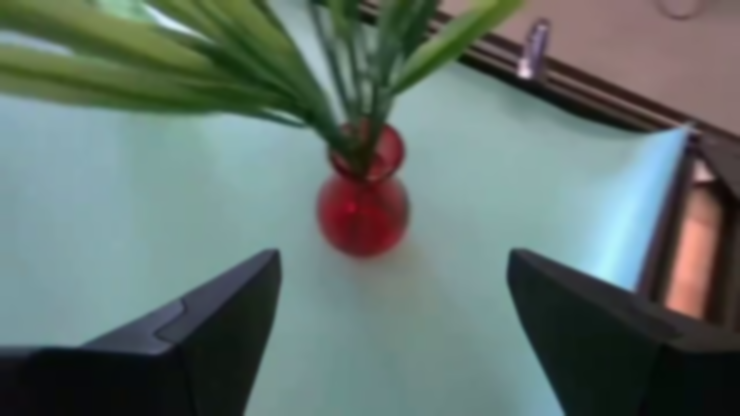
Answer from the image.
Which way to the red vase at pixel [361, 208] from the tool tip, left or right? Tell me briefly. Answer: Left.
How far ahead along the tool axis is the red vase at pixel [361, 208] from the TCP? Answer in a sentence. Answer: I'd say 129 mm.
